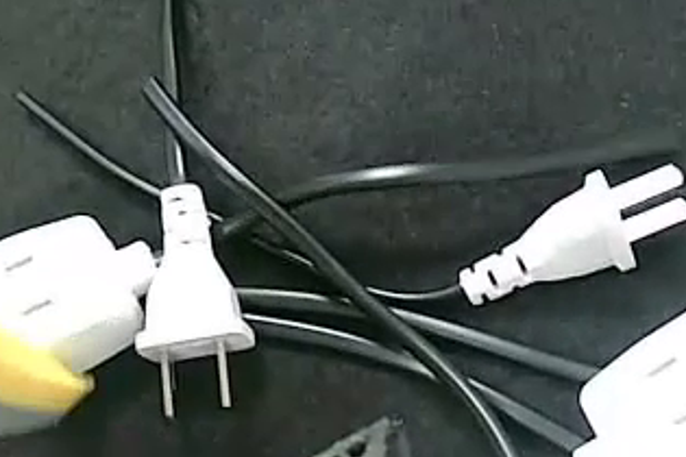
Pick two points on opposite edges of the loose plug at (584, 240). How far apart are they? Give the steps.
Actual size ≈ 4.3 cm
Opposite edges: (521, 288), (678, 170)
Apparent size = sqrt((678 - 521)^2 + (288 - 170)^2) = 196 px
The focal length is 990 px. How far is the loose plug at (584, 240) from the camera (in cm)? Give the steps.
Depth = focal length * actual size / apparent size = 990 * 4.3 / 196 = 21.7 cm
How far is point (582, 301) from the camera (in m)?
0.224
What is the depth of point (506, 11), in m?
0.254
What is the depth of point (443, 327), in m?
0.220
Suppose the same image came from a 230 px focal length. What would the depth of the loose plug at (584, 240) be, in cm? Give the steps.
Depth = focal length * actual size / apparent size = 230 * 4.3 / 196 = 5.0 cm
